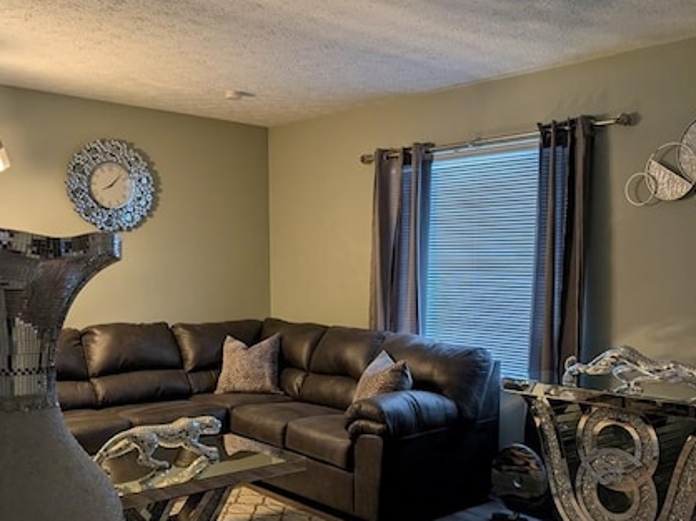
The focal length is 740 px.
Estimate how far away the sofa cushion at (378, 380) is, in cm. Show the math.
Edges: (352, 396), (412, 382)
Actual size: about 35.3 cm
Size in pixels = sqrt((412 - 352)^2 + (396 - 382)^2) = 62 px
Distance from the camera = focal length * actual size / size in pixels = 740 * 35.3 / 62 = 421.3 cm
